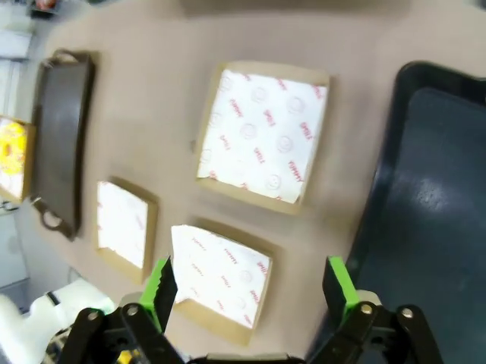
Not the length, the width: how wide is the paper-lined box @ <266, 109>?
About 13.4 centimetres, judging by the image.
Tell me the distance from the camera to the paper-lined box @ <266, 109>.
Close to 30.1 centimetres.
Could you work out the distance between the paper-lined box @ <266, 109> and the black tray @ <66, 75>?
Close to 47.9 centimetres.
